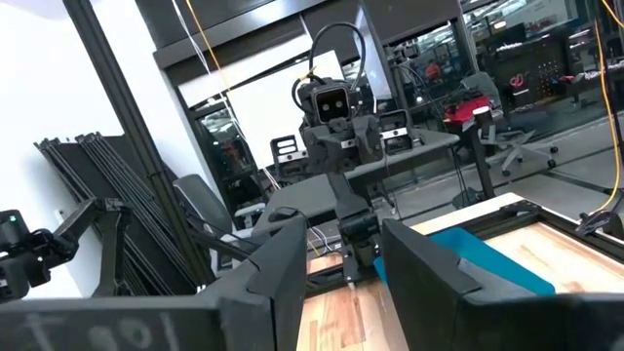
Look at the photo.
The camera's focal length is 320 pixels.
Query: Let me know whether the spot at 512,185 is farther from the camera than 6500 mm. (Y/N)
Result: N
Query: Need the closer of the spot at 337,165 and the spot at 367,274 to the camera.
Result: the spot at 337,165
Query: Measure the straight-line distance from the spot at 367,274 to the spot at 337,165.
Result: 387 mm
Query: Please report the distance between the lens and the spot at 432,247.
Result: 81 mm
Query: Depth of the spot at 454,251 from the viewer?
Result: 627 mm
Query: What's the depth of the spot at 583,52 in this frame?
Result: 2075 mm
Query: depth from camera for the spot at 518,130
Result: 3218 mm
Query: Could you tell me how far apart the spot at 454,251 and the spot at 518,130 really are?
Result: 3204 mm
